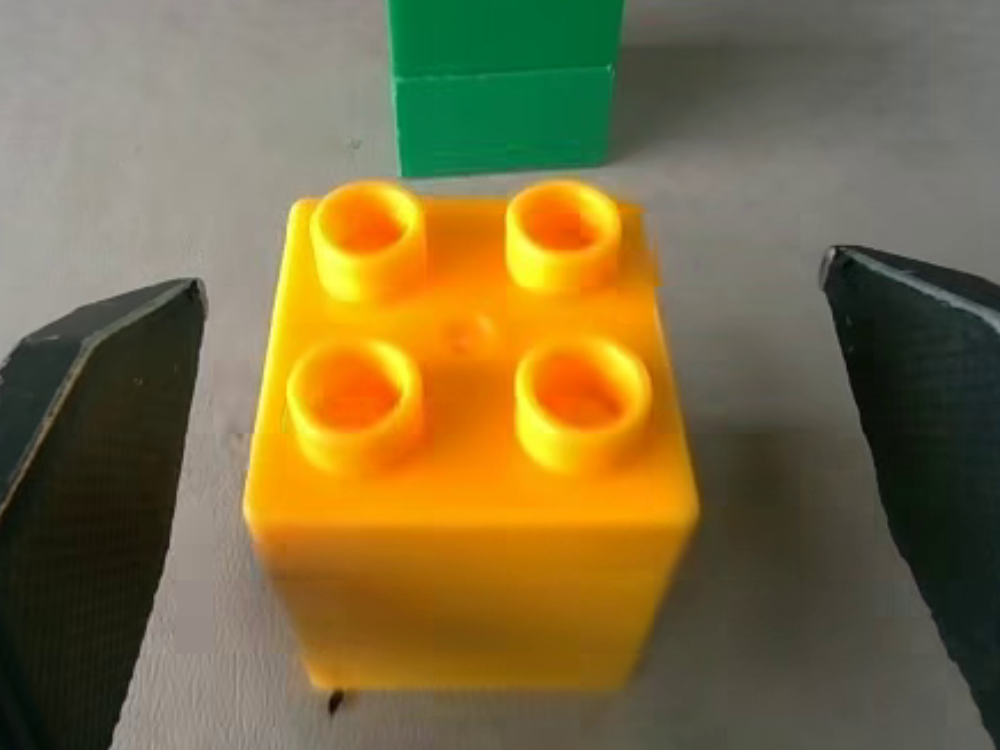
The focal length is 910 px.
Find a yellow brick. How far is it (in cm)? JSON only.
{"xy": [471, 501], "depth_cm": 6.9}
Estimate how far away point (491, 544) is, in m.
0.07
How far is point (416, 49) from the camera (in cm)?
12.8
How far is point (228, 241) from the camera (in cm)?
13.3
